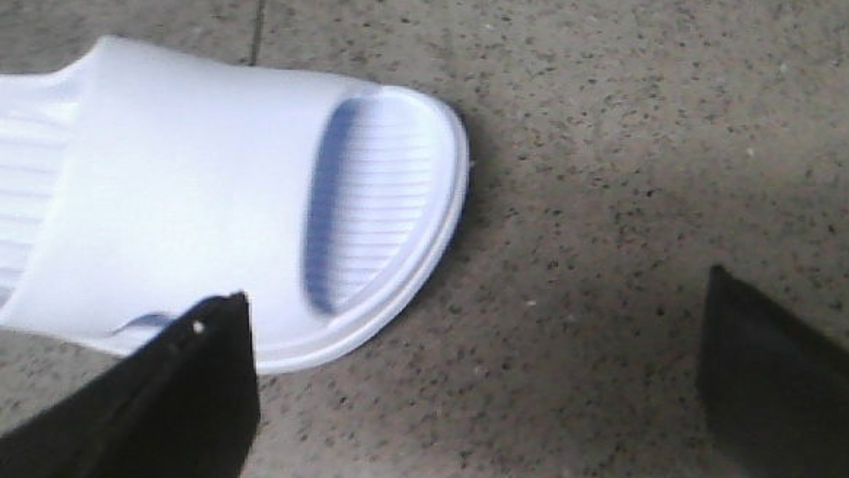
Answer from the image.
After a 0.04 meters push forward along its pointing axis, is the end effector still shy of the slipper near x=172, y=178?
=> Yes
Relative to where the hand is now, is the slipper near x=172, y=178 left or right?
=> left
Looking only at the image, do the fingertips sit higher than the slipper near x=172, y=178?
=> No
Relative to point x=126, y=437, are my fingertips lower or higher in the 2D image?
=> Higher
